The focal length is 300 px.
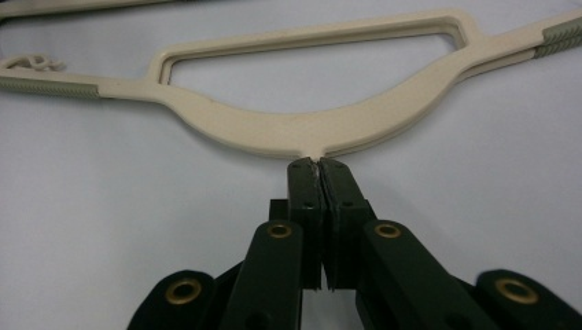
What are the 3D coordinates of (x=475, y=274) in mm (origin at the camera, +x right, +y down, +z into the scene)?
(59, 35, 94)

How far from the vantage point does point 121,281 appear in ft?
0.35

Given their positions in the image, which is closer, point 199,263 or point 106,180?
point 199,263

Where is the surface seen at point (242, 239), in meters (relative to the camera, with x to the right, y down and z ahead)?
(-0.018, 0.027, 0.108)

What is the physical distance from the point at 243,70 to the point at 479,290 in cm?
13.2

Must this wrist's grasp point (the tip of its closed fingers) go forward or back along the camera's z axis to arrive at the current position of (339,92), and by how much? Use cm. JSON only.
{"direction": "forward", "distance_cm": 2.4}

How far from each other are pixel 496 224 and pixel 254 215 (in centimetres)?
8.5

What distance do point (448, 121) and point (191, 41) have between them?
0.432 ft

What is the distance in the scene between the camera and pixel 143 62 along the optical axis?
162 millimetres

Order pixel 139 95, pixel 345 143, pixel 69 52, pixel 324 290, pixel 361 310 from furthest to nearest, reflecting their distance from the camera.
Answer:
pixel 69 52
pixel 139 95
pixel 345 143
pixel 324 290
pixel 361 310

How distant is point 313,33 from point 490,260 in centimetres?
12.3

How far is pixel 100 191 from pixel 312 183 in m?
0.10

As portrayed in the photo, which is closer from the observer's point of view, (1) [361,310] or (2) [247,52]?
(1) [361,310]

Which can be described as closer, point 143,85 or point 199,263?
point 199,263

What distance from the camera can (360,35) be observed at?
151mm

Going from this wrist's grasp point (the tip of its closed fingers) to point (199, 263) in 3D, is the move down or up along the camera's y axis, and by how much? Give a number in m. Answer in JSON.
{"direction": "down", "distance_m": 0.028}

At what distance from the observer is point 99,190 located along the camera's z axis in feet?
0.42

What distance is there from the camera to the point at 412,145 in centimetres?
12.0

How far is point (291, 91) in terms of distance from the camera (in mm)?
140

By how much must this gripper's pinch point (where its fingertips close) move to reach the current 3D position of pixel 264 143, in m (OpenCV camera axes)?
(-0.020, -0.015, 0.010)

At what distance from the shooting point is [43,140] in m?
0.14

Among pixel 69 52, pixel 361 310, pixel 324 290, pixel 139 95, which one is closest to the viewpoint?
pixel 361 310

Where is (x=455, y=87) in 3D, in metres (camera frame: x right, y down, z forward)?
(0.072, -0.034, 0.130)

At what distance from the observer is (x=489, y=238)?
0.10 m

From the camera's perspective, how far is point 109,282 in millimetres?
109

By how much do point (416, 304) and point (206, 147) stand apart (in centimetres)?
10.5

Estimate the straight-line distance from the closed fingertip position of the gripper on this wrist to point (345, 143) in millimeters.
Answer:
21
